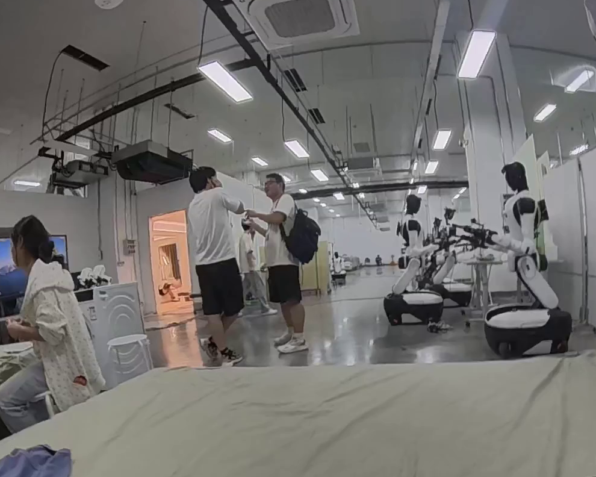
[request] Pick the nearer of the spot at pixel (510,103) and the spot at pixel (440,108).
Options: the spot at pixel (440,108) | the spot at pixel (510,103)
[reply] the spot at pixel (510,103)
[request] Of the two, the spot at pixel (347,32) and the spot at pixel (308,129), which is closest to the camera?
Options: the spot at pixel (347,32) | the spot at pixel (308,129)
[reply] the spot at pixel (347,32)
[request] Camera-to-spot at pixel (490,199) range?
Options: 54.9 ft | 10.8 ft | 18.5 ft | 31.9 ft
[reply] 18.5 ft
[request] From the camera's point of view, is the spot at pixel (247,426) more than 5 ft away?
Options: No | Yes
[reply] No
